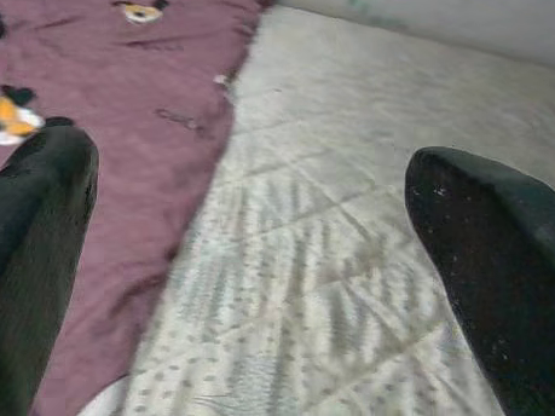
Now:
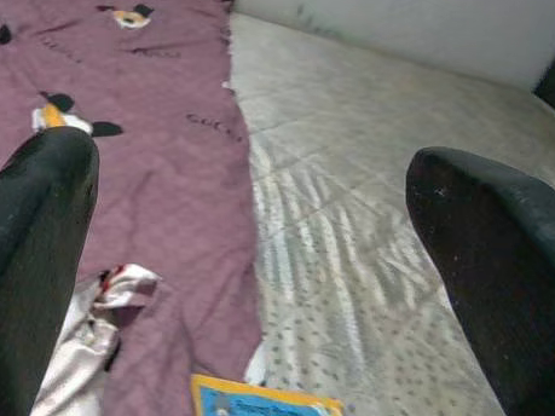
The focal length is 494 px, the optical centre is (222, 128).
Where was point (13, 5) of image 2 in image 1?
[21, 3]
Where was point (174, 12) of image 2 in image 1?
[194, 5]
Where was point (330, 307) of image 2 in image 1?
[246, 348]
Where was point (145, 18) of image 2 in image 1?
[159, 12]
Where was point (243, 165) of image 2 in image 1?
[201, 167]
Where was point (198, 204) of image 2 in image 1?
[118, 210]
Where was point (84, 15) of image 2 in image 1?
[91, 10]
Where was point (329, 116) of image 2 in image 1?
[349, 116]
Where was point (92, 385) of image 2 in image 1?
out of view
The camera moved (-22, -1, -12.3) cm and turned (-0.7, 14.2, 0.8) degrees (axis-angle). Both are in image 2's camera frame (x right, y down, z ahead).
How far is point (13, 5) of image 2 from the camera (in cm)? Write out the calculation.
Match in image 1: (21, 3)
Lens distortion: small
Without the rotation = (21, 3) rotated by (0.7, -14.2, -0.8) degrees = (-145, -19)
Parallax in x = -145 − 13 = -158 px
Pixels from centre = -145 − 222 = -367 px
Depth = (focal length × move right − pixels from centre × move ahead) / parallax = (494 × (-22) − (-367) × (-12.3)) / (-158) = (-10868 − 4514.1) / (-158) = -15382.1 / (-158) = 97.4 cm
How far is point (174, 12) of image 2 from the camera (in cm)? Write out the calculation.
Match in image 1: (194, 5)
Lens distortion: small
Without the rotation = (194, 5) rotated by (0.7, -14.2, -0.8) degrees = (65, -6)
Parallax in x = 65 − 174 = -109 px
Pixels from centre = 65 − 222 = -157 px
Depth = (focal length × move right − pixels from centre × move ahead) / parallax = (494 × (-22) − (-157) × (-12.3)) / (-109) = (-10868 − 1931.1) / (-109) = -12799.1 / (-109) = 117.4 cm
